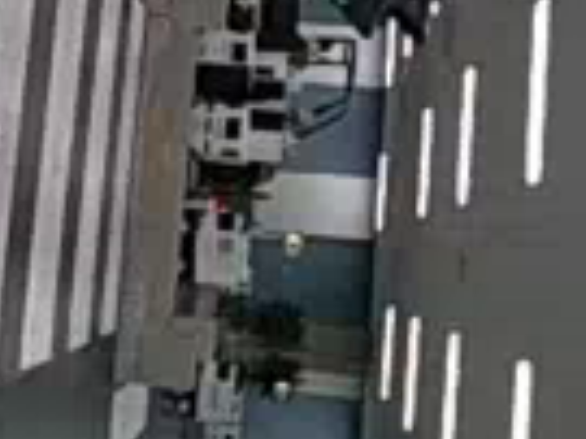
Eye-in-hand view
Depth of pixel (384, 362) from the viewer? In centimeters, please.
The depth is 1254.8 cm.
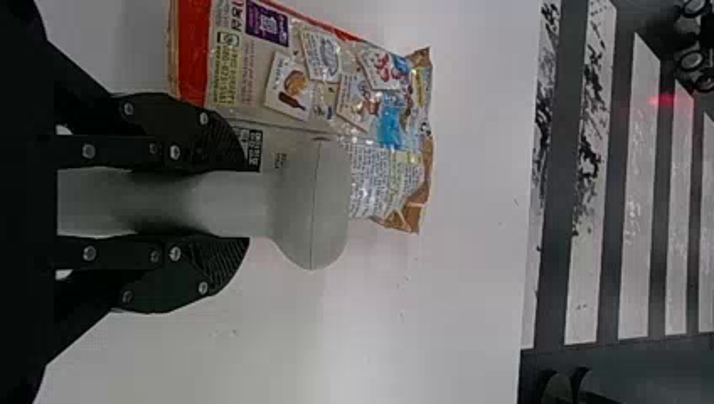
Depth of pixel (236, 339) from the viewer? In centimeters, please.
The depth is 27.0 cm.
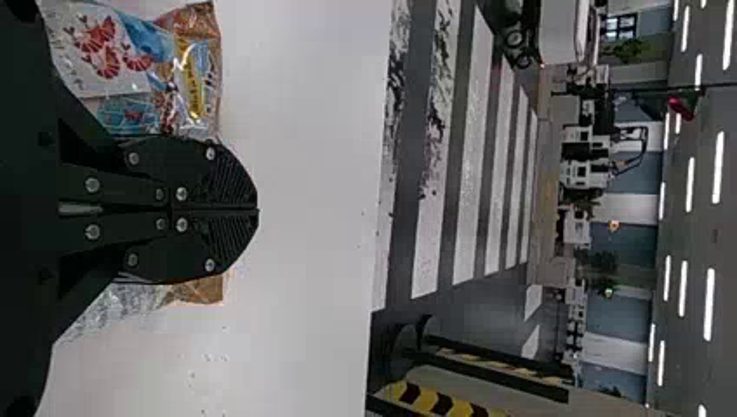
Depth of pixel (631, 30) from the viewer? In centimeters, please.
The depth is 1177.0 cm.
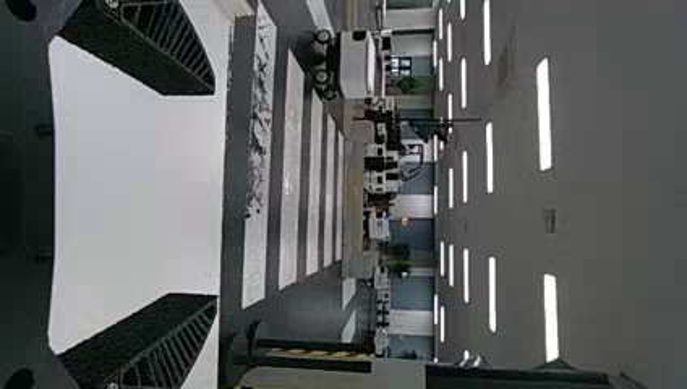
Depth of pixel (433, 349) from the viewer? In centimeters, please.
The depth is 1280.8 cm.
